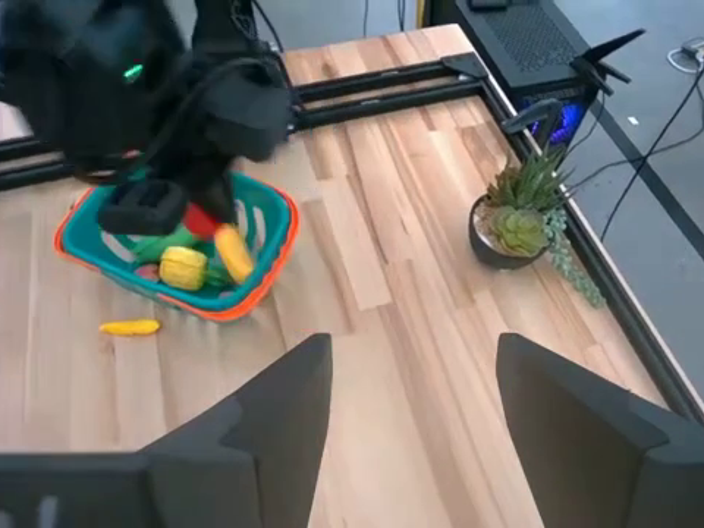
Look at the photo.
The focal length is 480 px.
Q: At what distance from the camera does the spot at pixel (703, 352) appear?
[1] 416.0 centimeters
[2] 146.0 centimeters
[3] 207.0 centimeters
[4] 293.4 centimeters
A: 2
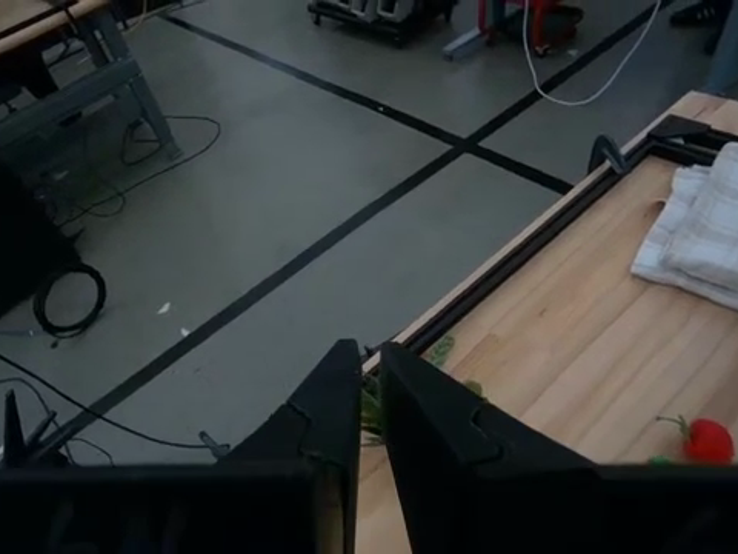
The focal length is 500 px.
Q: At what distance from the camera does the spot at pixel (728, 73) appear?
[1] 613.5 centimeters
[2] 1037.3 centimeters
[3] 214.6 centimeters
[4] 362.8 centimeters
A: 3
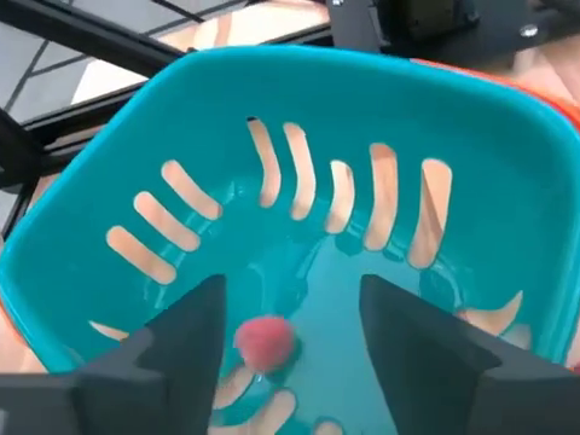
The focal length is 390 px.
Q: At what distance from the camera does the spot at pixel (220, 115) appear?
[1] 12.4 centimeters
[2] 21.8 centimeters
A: 2
